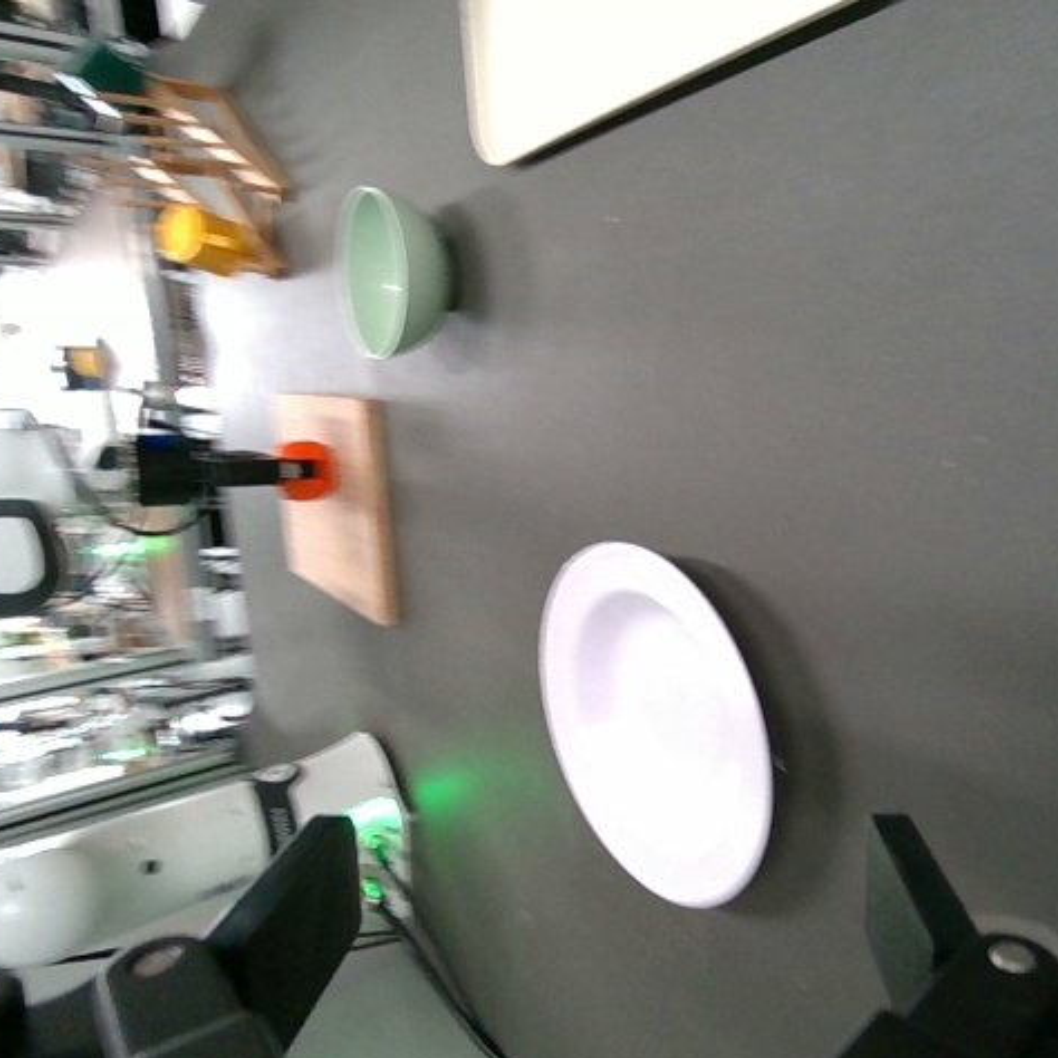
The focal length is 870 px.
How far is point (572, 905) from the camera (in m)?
0.690
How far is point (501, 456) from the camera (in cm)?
68.0
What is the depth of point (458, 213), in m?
0.676
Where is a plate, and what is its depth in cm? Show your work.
Location: (648, 690)
Edges: (596, 545), (716, 905)
Apparent span = sqrt((716 - 596)**2 + (905 - 545)**2) = 379 px
Real span ~ 21.8 cm
Distance from the camera = focal length * real span / apparent span = 870 * 21.8 / 379 = 50.0 cm
